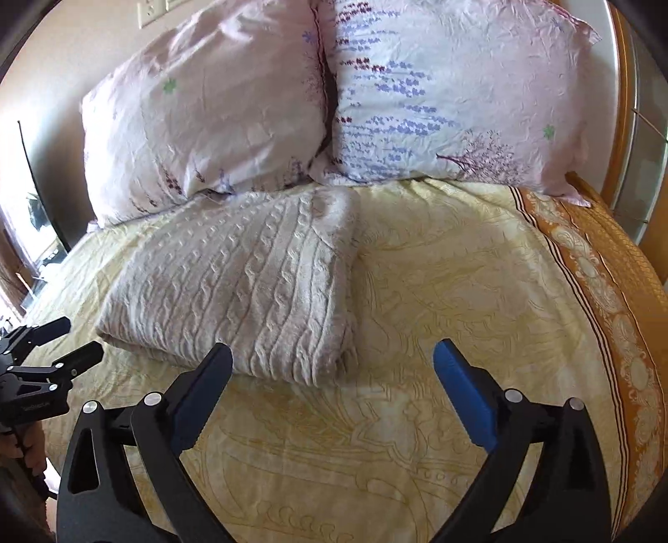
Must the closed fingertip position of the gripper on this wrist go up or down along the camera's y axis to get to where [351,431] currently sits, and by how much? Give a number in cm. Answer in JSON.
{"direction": "down", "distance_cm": 5.4}

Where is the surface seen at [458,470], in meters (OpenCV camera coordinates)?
(0.068, 0.109, 0.096)

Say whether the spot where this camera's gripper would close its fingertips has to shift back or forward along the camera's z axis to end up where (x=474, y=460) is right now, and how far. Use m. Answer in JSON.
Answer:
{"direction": "back", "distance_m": 0.031}

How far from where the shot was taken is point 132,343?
15.2cm

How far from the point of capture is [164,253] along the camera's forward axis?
0.19 m

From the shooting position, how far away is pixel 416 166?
1.055ft

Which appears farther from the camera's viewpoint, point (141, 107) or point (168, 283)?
point (141, 107)

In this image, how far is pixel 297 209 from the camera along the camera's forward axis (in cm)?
21.9

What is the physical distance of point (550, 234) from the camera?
24.0cm

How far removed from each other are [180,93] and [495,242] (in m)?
0.44

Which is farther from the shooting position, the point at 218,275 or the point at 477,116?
the point at 477,116

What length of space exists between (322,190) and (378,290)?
0.11 metres

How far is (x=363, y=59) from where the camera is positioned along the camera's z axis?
254 millimetres

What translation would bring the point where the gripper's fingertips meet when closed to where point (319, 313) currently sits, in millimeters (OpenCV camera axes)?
(-9, -14, 6)

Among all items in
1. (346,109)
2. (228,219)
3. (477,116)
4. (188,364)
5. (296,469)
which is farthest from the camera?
(346,109)

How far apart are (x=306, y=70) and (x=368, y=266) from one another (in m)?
0.28

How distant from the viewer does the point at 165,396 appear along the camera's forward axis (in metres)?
0.07

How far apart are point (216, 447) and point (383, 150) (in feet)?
1.21

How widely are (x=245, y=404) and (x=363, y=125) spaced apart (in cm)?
34.5

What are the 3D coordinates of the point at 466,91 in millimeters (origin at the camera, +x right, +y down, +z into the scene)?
(163, -220, 226)

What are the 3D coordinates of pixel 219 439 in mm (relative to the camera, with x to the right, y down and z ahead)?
(-70, 103, 122)

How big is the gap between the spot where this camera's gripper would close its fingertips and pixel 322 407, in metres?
0.05

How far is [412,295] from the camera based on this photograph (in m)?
0.20

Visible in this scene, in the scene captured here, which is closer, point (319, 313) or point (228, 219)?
point (319, 313)

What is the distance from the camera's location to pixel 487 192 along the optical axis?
0.31 meters

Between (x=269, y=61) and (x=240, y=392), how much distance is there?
36.8 cm

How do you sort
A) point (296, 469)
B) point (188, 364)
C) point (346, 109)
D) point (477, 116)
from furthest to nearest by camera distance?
point (346, 109), point (477, 116), point (188, 364), point (296, 469)
